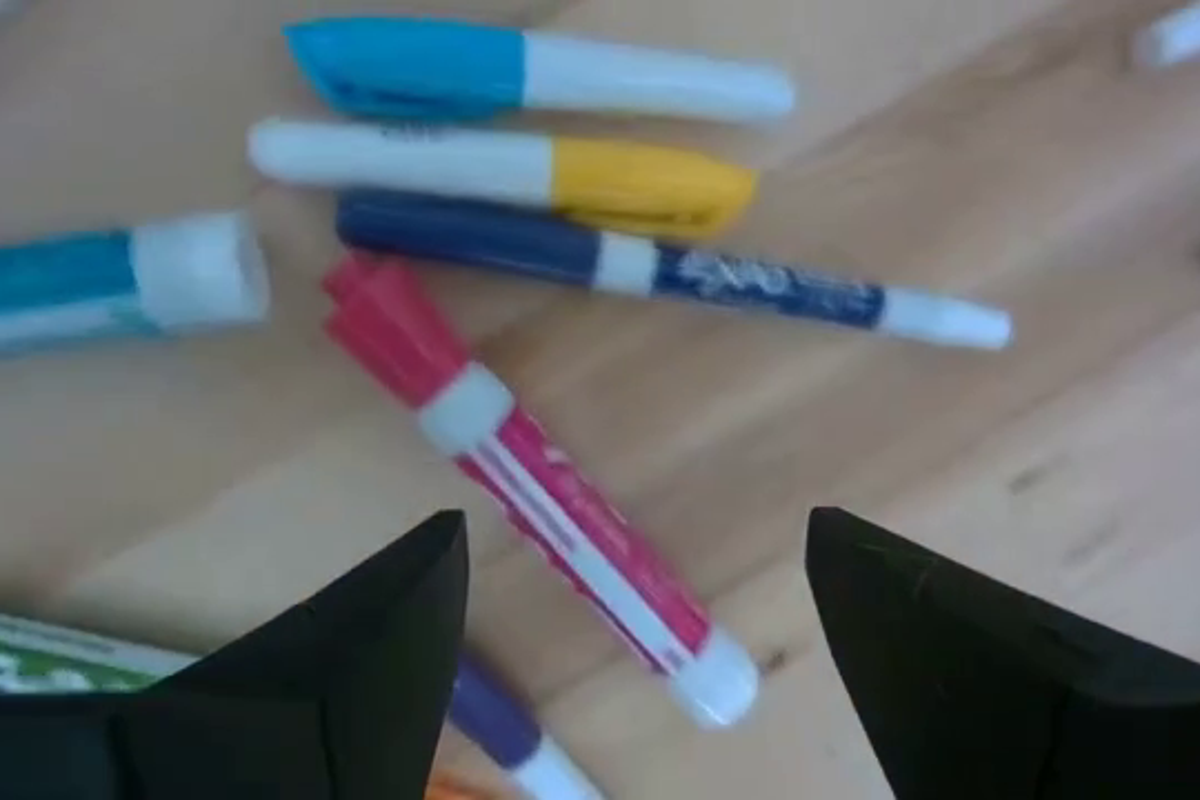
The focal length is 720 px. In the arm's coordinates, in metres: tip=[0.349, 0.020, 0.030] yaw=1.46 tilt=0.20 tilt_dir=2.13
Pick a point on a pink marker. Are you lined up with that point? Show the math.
Pink marker: pixel (530, 483)
Spot straight below the gripper: (586, 445)
Offset right in the picture ≈ -0.014 m
Offset up in the picture ≈ -0.002 m
Picture right, in the arm's axes = (cos(yaw), sin(yaw)) = (cos(1.46), sin(1.46)) = (0.111, 0.994)
Picture up, in the arm's axes = (-sin(yaw), cos(yaw)) = (-0.994, 0.111)
Move = offset right · picture right + offset up · picture up = -0.014 · (0.111, 0.994) + (-0.002) · (-0.994, 0.111) = (0.000, -0.014) m
Goal = tip + move = (0.349, 0.020) + (0.000, -0.014) = (0.349, 0.006) m
Distance to move = √(0.000² + (-0.014)²) = 0.014 m
Lined up (within 0.02 m)? 0.014 < 0.02, so yes
